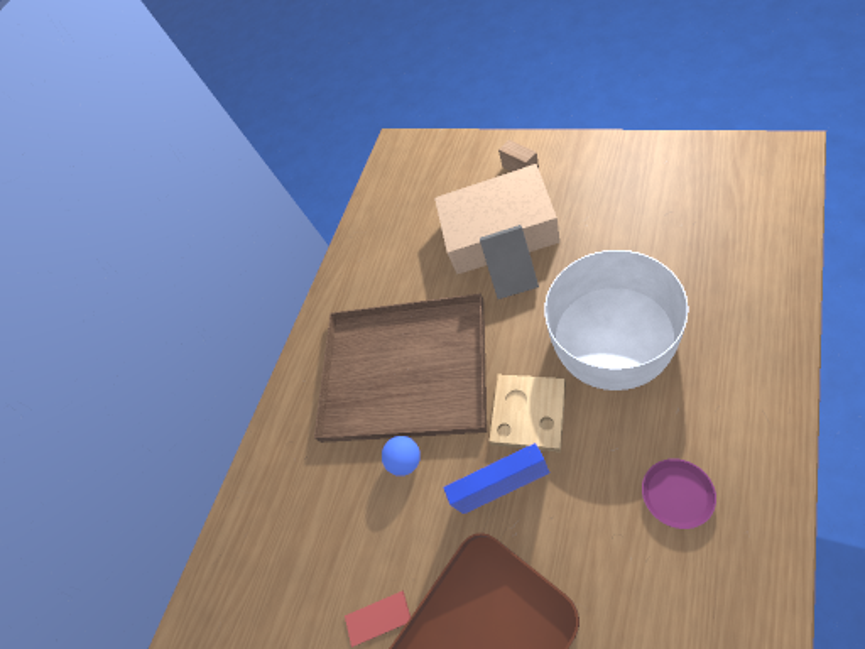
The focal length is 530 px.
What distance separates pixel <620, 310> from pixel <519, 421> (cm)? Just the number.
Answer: 18
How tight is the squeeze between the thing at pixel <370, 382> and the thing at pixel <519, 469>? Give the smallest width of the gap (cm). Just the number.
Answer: 5
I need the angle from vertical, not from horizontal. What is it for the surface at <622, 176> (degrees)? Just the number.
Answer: 90
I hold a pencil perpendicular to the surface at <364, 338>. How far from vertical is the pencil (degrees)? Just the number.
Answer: 0
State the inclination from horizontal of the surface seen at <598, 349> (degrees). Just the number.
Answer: 0
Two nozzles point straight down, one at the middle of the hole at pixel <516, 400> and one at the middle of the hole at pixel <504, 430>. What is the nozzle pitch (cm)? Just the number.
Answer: 4
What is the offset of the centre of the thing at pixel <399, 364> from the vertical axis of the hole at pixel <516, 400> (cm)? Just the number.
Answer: 15
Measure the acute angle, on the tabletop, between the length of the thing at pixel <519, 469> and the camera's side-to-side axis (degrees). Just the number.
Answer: 22
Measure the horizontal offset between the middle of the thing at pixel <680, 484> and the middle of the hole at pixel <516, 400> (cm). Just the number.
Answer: 18
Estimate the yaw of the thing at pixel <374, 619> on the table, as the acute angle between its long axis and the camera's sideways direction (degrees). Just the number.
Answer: 20
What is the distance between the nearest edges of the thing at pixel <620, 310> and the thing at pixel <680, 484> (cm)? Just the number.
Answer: 8
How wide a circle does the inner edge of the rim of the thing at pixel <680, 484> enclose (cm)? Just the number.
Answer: 6
